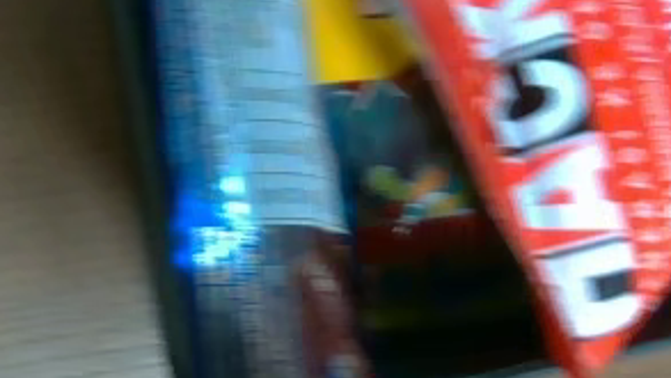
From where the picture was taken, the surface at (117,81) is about 20 centimetres away.
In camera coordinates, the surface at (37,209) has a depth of 19 centimetres.
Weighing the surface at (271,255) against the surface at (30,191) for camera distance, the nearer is the surface at (271,255).
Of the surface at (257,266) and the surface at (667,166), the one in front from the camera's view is the surface at (257,266).
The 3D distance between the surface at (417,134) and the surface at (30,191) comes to 10 centimetres.
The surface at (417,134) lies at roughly 19 centimetres from the camera.
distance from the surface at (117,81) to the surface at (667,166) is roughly 13 centimetres
